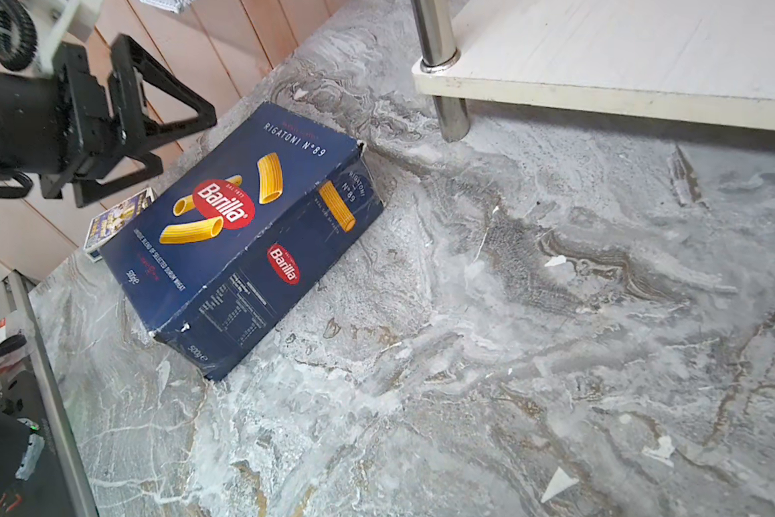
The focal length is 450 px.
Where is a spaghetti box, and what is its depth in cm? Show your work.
Position in the image: (216, 261)
Edge pixels: (146, 327), (340, 133)
Size in the image = sqrt((340 - 146)**2 + (327 - 133)**2) = 274 px
True size ~ 19.3 cm
Depth = focal length * true size / size in the image = 450 * 19.3 / 274 = 31.7 cm
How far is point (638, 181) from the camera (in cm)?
29.5
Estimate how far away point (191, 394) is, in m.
0.350
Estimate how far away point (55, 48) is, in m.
0.283
